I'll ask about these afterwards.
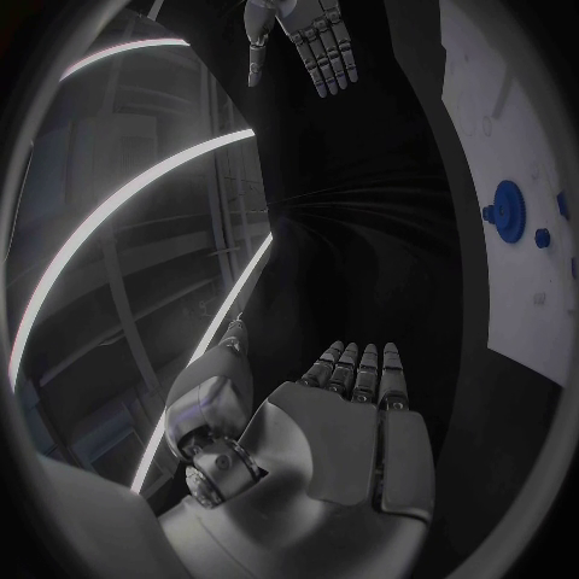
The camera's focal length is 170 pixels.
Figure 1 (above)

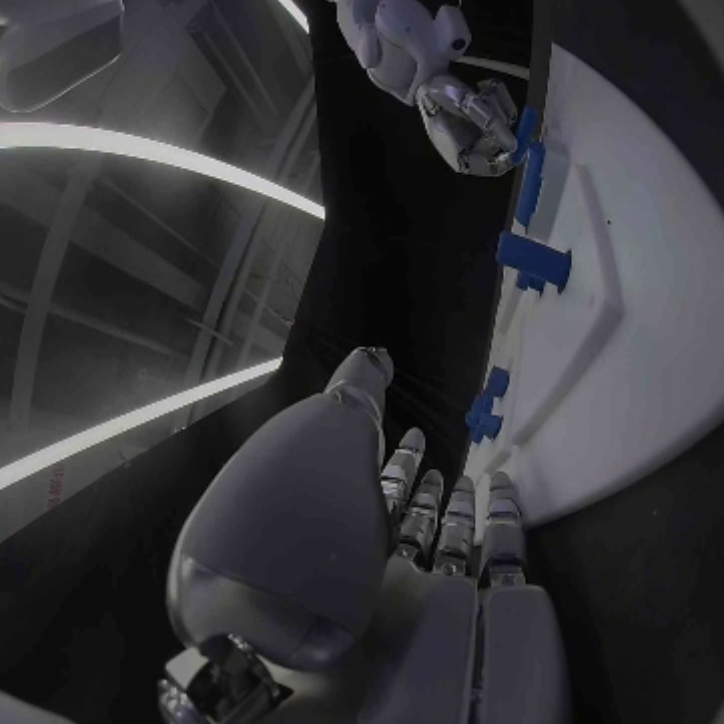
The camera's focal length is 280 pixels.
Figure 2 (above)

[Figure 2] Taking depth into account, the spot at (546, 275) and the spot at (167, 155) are 170.7 centimetres apart.
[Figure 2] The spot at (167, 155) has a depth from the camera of 108.9 centimetres.
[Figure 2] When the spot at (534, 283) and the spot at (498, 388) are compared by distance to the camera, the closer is the spot at (534, 283).
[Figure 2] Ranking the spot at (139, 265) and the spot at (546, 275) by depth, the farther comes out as the spot at (139, 265).
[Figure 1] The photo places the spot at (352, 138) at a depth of 68.3 centimetres.
